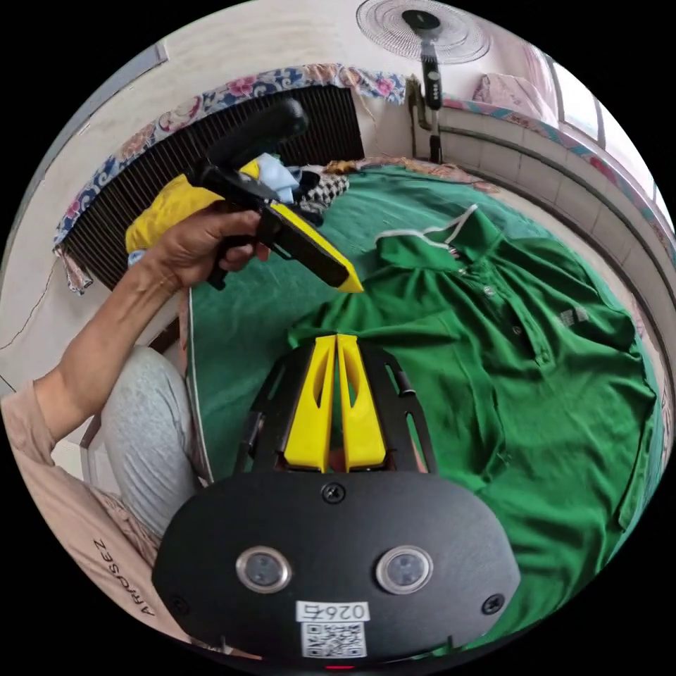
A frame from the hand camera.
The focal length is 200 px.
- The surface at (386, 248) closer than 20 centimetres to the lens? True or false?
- false
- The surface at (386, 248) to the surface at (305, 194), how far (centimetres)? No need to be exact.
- The distance is about 29 centimetres.
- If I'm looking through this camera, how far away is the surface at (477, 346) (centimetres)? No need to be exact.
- 22 centimetres or so.
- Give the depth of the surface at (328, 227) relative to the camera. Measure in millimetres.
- About 447 millimetres from the camera.
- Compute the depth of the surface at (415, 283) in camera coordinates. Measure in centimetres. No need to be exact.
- Depth: 28 centimetres.
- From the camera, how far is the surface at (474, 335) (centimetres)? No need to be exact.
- Depth: 22 centimetres.
